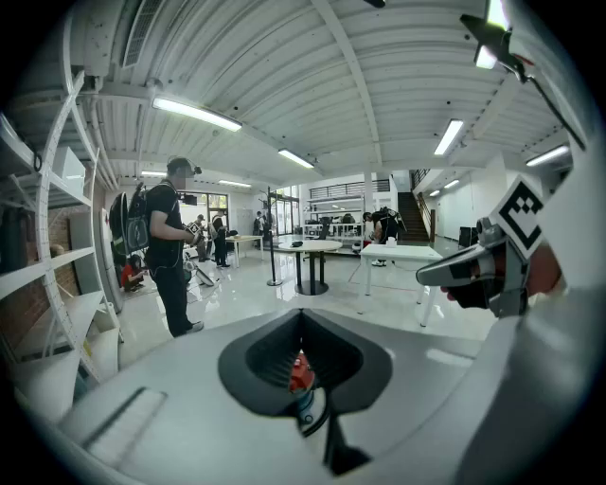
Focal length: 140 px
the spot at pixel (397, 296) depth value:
1.7 metres
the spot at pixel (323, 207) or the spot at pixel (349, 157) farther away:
the spot at pixel (323, 207)
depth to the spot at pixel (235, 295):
2.0 metres
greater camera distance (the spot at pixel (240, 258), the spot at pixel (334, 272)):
the spot at pixel (240, 258)
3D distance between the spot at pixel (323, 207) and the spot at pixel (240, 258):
3.2 metres
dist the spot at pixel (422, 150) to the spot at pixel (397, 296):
3.4 metres
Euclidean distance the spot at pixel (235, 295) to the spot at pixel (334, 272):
1.9 metres
